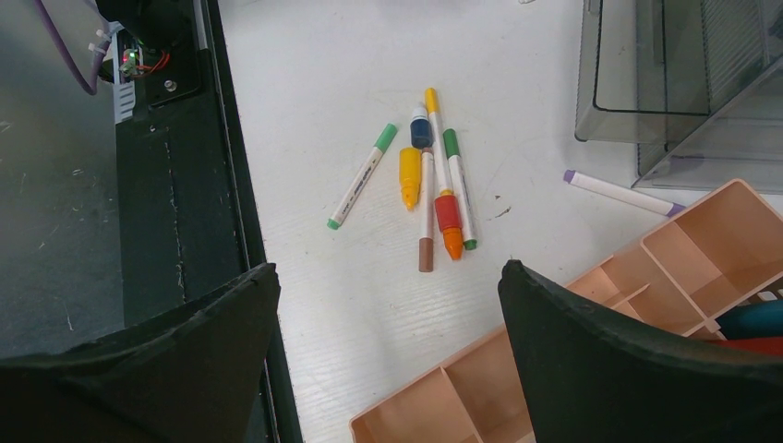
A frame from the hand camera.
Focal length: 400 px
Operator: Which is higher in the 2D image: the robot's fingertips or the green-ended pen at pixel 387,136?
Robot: the green-ended pen at pixel 387,136
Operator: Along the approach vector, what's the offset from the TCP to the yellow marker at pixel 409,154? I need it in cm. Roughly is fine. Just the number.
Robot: 22
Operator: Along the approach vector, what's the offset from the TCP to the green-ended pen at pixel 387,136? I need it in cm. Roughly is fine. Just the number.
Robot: 25
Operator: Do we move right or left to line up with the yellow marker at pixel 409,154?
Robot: right
